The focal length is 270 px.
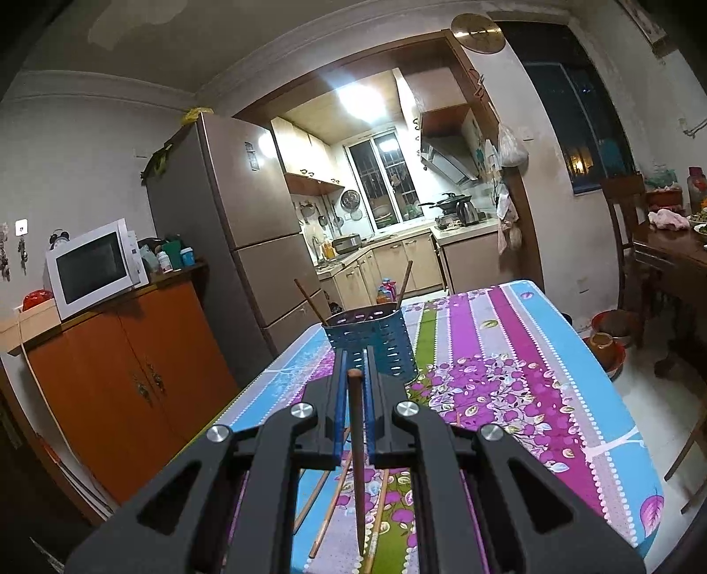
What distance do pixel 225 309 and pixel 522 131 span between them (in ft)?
6.142

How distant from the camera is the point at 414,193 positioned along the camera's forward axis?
11.717ft

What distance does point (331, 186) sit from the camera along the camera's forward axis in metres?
3.215

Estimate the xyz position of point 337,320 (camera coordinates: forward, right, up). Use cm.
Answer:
(53.6, -3.5, -5.7)

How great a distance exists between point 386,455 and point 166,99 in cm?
228.5

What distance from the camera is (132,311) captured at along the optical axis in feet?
2.420

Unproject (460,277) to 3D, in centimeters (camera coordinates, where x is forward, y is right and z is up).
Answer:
(177.5, 72.1, 10.0)

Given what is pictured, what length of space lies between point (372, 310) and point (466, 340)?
0.719ft

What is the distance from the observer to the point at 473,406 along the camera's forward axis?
1.154ft

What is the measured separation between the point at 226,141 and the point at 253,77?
91.2 cm

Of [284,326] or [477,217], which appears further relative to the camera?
[477,217]

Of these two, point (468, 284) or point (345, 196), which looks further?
point (345, 196)

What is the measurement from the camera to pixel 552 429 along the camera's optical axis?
24.1 cm

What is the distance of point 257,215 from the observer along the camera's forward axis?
1.186 m

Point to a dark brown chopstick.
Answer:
[358, 459]

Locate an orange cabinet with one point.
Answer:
[128, 375]

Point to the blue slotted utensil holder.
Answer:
[376,342]

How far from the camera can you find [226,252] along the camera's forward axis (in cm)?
106.0

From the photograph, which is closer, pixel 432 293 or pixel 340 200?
pixel 432 293

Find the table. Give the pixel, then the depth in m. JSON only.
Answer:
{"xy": [552, 353], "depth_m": 0.375}

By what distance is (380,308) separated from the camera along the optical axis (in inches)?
20.08
